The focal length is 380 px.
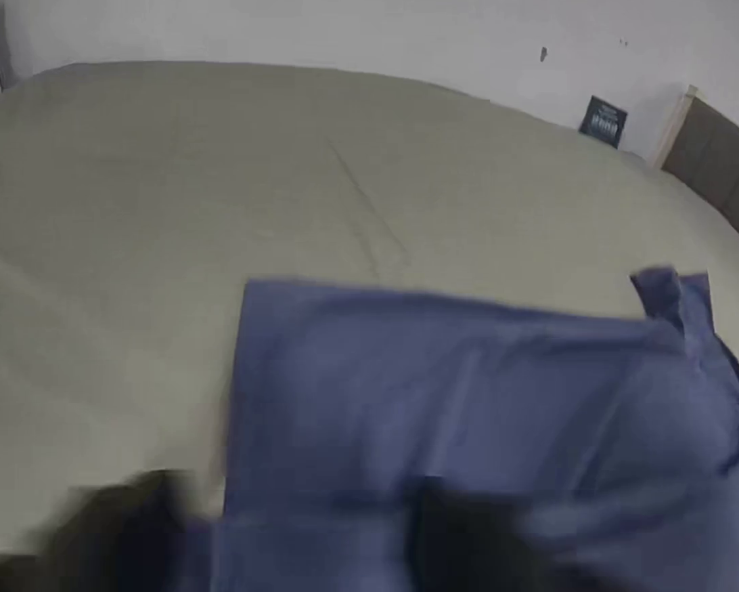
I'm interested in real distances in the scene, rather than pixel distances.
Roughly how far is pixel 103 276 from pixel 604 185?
838mm

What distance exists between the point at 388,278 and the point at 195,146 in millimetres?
302

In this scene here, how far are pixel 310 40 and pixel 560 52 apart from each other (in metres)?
0.726

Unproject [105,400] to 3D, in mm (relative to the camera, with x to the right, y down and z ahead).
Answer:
(-159, 64, 190)

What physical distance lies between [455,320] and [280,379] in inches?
5.50

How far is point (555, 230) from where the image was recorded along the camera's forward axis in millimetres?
465

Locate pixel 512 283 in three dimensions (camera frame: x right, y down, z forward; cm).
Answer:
(13.9, -1.3, 36.0)

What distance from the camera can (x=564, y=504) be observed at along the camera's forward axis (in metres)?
0.213

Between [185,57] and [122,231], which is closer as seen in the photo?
[122,231]

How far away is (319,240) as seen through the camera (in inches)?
13.20

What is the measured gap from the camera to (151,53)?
81.1 cm

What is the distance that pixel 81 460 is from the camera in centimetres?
16.1

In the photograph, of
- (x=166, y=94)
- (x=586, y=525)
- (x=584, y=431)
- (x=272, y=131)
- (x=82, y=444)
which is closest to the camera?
(x=82, y=444)

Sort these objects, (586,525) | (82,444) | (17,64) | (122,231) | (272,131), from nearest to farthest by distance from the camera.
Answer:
(82,444)
(586,525)
(122,231)
(272,131)
(17,64)

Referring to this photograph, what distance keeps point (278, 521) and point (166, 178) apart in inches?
13.92

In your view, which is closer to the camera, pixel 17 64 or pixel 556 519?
pixel 556 519

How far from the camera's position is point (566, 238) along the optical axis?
1.506 ft

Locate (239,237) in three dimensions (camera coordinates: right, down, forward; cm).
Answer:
(-11.0, -5.2, 31.6)

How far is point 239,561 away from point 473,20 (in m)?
1.187

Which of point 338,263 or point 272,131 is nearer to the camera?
point 338,263

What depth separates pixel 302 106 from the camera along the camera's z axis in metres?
0.592

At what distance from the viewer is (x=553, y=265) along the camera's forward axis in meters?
0.404

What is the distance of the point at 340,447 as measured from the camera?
209mm
